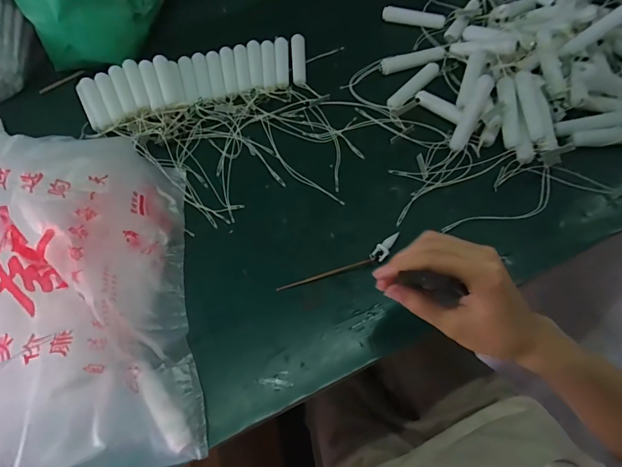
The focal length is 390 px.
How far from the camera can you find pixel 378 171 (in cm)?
46.1

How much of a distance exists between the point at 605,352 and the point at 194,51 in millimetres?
805

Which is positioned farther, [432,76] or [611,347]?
[611,347]

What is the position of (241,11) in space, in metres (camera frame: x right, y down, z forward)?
(-0.108, -0.347, 0.617)

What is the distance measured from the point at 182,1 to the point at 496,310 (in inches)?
26.84

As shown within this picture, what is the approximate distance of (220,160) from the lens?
48.2 cm

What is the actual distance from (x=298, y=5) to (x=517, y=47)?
0.340 meters

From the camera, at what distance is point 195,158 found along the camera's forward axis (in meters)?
0.489

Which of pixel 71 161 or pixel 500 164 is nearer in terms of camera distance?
pixel 71 161

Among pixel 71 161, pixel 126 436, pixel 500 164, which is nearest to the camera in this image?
pixel 126 436

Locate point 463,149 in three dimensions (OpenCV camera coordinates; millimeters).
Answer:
(178, -98, 451)

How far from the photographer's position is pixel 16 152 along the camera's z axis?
37.8cm

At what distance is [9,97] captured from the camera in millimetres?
573

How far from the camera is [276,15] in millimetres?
605

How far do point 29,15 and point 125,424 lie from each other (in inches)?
21.58

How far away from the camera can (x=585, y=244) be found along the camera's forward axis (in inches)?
16.08

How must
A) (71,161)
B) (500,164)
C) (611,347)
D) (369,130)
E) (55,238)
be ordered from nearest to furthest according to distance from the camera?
(55,238) → (71,161) → (500,164) → (369,130) → (611,347)

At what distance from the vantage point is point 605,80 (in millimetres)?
458

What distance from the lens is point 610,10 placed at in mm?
455

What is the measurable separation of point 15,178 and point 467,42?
538 millimetres

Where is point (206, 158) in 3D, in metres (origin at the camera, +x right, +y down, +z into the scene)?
(-0.129, -0.094, 0.489)

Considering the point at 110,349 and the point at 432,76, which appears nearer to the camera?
the point at 110,349

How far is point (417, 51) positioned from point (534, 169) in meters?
0.242
